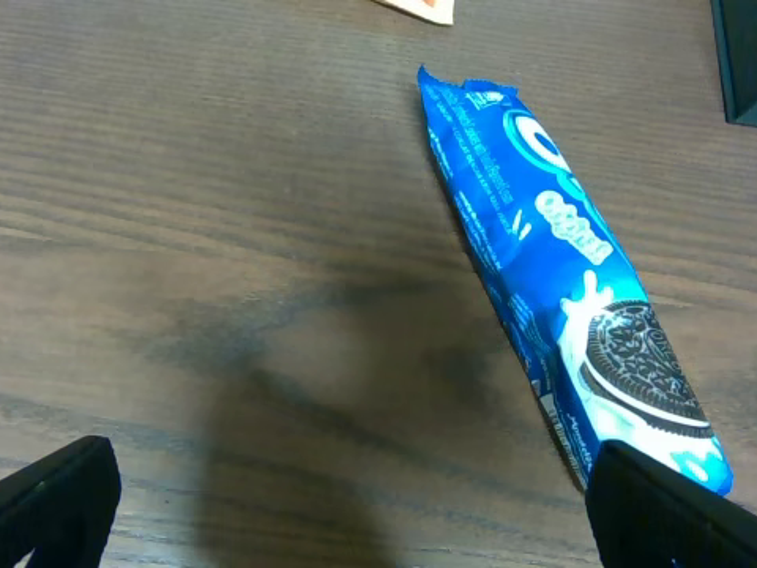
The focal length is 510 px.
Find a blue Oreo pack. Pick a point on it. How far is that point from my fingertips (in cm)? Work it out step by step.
Where the fingertips would meet: pixel (344, 466), depth ~ 9.5 cm
Blue Oreo pack: pixel (560, 281), depth ~ 17.0 cm
Forward = object depth - fingertip depth = 17.0 - 9.5 = 7.5 cm
Right of the fingertips ~ 7.1 cm
Down from the fingertips ~ -3.5 cm
Straight-line distance = sqrt(forward**2 + right**2 + down**2) = sqrt(7.5**2 + 7.1**2 + (-3.5)**2) = 10.9 cm
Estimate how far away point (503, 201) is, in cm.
18.4
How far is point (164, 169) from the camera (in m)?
0.223
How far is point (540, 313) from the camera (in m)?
0.174
